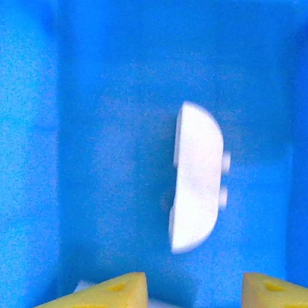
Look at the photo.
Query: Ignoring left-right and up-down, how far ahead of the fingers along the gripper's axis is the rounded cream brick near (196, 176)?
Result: 4.6 centimeters.
